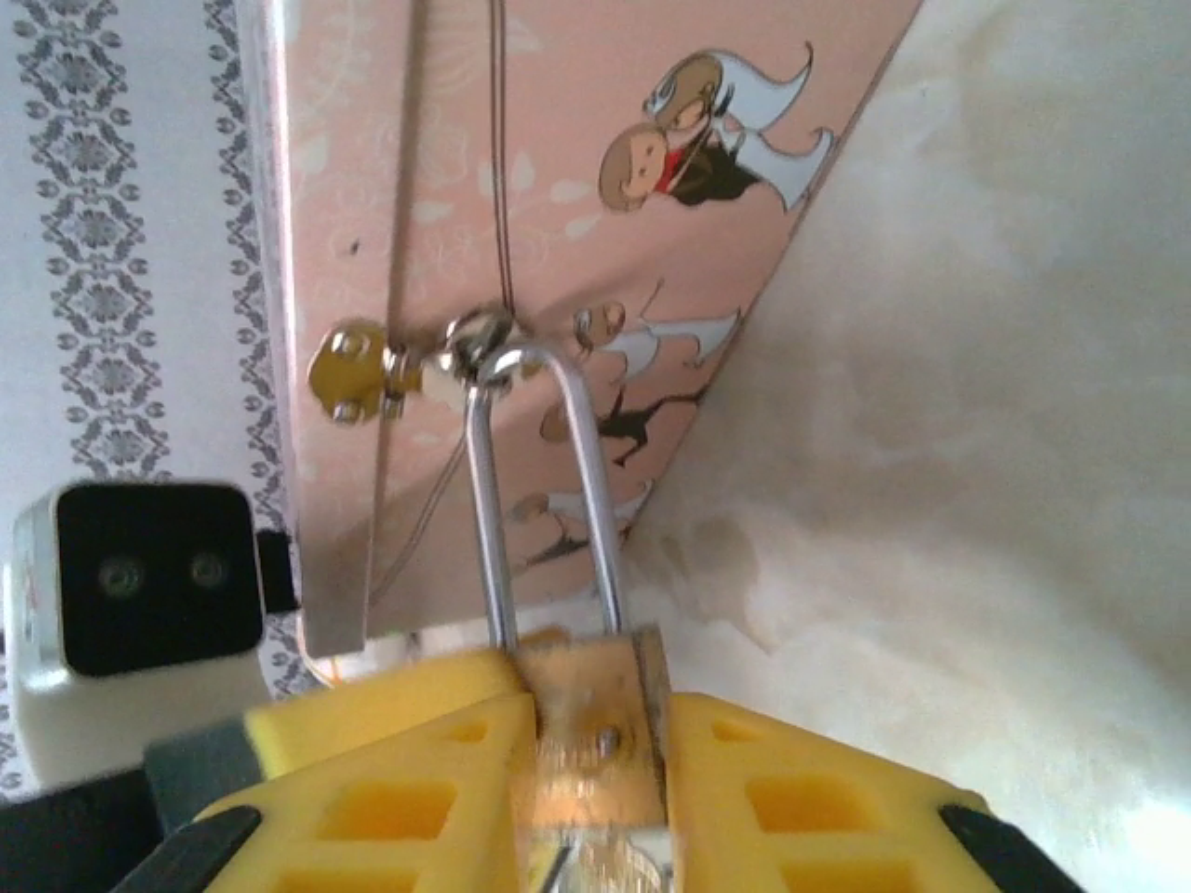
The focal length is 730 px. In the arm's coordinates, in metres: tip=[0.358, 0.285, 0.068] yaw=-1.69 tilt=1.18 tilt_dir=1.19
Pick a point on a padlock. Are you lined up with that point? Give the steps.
Padlock: pixel (592, 735)
Going straight down, the gripper lands at: (627, 717)
Offset right in the image ≈ -0.001 m
Offset up in the image ≈ -0.002 m
Image right, in the arm's axes = (cos(yaw), sin(yaw)) = (cos(-1.69), sin(-1.69)) = (-0.119, -0.993)
Image up, in the arm's axes = (-sin(yaw), cos(yaw)) = (0.993, -0.119)
Move = offset right * image right + offset up * image up = -0.001 * (-0.119, -0.993) + (-0.002) * (0.993, -0.119) = (-0.002, 0.001) m
Goal = tip + move = (0.358, 0.285) + (-0.002, 0.001) = (0.356, 0.286) m
Length of the move = sqrt((-0.002)^2 + 0.001^2) = 0.002 m
Lined up (within 0.02 m)? 0.002 < 0.02, so yes
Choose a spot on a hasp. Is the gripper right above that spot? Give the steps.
Hasp: pixel (466, 350)
Going straight down, the gripper lands at: (627, 717)
Offset right in the image ≈ -0.035 m
Offset up in the image ≈ 0.046 m
Image right, in the arm's axes = (cos(yaw), sin(yaw)) = (cos(-1.69), sin(-1.69)) = (-0.119, -0.993)
Image up, in the arm's axes = (-sin(yaw), cos(yaw)) = (0.993, -0.119)
Move = offset right * image right + offset up * image up = -0.035 * (-0.119, -0.993) + 0.046 * (0.993, -0.119) = (0.050, 0.029) m
Goal = tip + move = (0.358, 0.285) + (0.050, 0.029) = (0.408, 0.314) m
Length of the move = sqrt(0.050^2 + 0.029^2) = 0.058 m
Lined up (within 0.02 m)? 0.058 >= 0.02, so no
